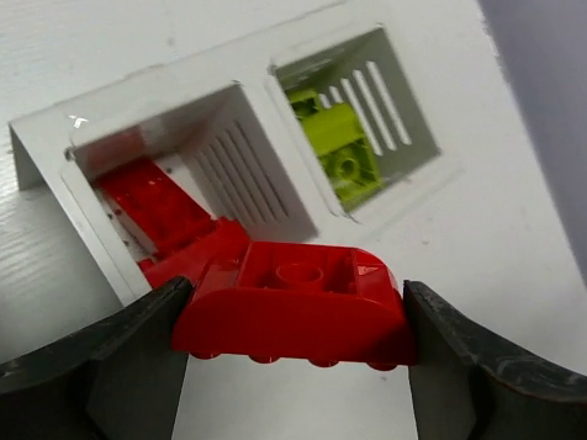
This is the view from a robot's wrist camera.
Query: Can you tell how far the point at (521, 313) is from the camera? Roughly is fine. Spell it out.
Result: forty-seven centimetres
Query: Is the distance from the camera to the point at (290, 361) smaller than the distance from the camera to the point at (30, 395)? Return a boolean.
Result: false
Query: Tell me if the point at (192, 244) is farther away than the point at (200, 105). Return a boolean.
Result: true
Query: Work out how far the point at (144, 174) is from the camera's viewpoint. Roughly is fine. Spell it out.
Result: twenty-seven centimetres
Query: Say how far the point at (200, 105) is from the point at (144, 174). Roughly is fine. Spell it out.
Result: eight centimetres
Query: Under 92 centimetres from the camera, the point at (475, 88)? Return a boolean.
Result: true
